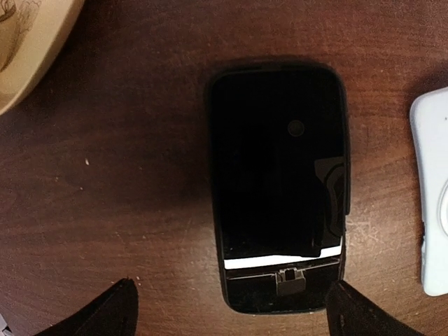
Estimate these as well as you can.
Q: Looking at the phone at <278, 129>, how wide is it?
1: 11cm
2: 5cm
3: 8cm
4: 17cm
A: 3
